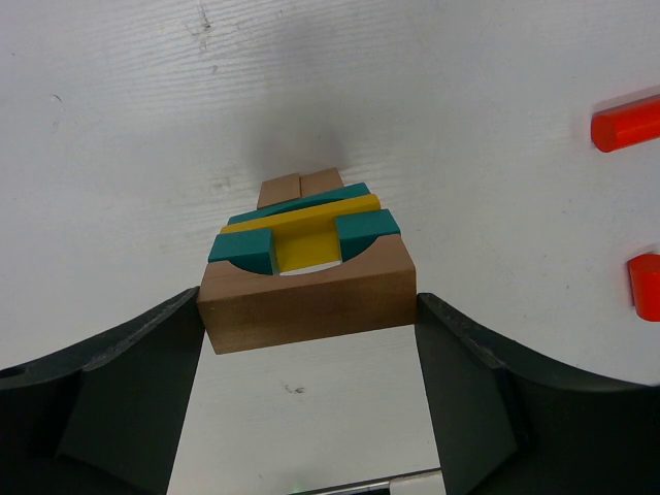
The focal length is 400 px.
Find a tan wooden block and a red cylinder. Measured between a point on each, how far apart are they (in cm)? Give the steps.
Tan wooden block: pixel (367, 293), depth ≈ 13.7 cm
Red cylinder: pixel (645, 267), depth ≈ 29.6 cm
Gap across the image ≈ 22.3 cm
Depth gap = 29.6 - 13.7 = 15.9 cm
Straight-line distance = √(gap across the image² + depth gap²) = √(22.3² + 15.9²) = 27.4 cm
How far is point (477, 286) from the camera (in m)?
0.308
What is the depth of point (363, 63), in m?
0.232
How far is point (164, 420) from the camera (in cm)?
11.2
